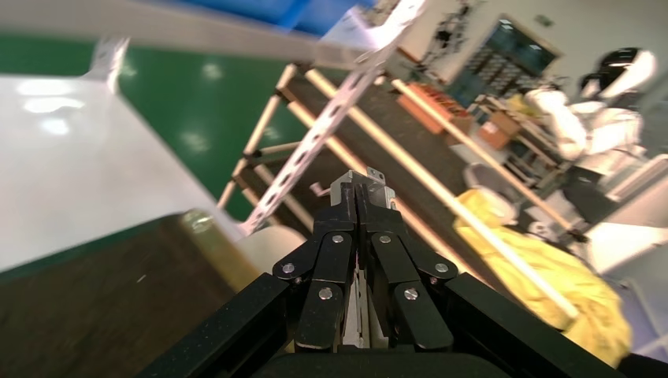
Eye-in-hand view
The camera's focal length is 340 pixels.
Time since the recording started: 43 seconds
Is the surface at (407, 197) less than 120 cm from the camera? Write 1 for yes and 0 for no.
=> 1
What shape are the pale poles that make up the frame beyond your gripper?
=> They are long, straight and thin.
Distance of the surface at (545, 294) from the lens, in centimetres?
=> 83.0 cm
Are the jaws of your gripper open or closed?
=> Closed, or nearly so
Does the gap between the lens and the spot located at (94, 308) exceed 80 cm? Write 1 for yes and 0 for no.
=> 0
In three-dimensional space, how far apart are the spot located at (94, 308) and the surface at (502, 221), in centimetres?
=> 102.6 cm
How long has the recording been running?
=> 43 seconds
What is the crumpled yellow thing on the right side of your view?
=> A piece of fabric
